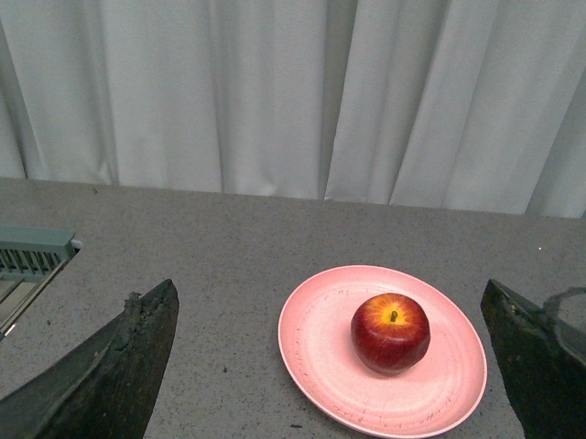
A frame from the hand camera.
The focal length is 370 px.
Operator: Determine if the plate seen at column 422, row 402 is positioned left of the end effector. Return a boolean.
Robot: False
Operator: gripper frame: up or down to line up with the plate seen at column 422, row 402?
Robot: Down.
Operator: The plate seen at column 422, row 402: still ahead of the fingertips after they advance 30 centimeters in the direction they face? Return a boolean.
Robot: False
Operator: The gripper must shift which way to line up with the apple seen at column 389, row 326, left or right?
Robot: Right.
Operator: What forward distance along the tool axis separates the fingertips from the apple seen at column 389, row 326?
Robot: About 18.3 centimeters.
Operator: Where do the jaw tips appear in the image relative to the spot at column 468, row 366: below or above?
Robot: Above.
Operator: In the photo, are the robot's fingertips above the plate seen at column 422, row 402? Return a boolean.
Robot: True.
